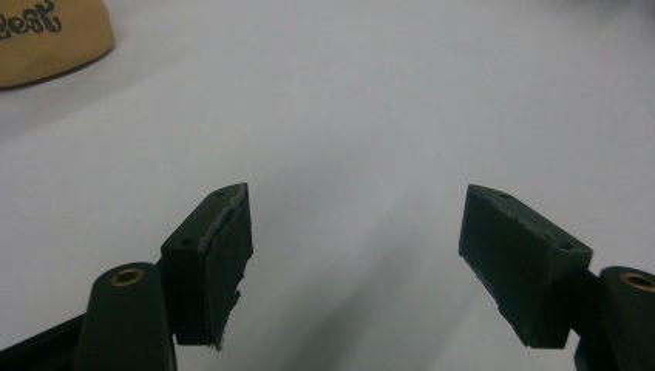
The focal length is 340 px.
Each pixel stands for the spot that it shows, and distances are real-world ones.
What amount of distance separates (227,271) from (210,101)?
0.140m

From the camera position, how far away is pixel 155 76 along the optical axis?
199mm

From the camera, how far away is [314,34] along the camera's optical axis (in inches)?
9.29

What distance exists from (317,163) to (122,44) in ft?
0.499

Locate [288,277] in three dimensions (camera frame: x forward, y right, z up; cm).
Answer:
(14.3, -1.7, -3.9)

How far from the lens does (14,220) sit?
0.145 meters

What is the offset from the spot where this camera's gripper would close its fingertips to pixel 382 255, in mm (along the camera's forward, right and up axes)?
(39, 15, -24)

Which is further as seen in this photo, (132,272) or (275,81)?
(275,81)

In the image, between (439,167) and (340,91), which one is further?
(340,91)

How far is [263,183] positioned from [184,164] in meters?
0.041

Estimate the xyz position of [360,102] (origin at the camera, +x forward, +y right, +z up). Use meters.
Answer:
(0.204, 0.020, 0.050)

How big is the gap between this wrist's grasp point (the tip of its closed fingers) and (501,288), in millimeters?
49

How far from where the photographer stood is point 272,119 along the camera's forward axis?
0.190 meters

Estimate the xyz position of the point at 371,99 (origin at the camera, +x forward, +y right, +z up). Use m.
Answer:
(0.206, 0.027, 0.053)

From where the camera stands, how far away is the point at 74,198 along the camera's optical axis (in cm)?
15.3

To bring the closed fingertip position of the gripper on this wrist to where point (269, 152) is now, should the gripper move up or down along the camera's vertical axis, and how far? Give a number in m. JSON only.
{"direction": "up", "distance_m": 0.025}

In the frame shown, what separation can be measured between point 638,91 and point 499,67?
0.101m

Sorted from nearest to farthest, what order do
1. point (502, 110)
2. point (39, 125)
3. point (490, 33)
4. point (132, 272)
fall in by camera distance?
point (132, 272)
point (39, 125)
point (502, 110)
point (490, 33)

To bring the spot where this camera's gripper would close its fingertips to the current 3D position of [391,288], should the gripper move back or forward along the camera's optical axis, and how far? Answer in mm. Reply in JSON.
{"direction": "forward", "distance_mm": 31}

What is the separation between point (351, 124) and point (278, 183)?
57 mm

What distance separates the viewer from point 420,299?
5.65 inches

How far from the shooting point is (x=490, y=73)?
23.2 centimetres

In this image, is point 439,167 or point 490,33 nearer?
point 439,167

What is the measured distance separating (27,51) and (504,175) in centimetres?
25.7

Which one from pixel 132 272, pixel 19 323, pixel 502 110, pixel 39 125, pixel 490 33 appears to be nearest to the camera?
pixel 132 272

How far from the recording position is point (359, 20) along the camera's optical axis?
9.86 inches

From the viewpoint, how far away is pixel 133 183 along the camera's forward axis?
0.160 meters
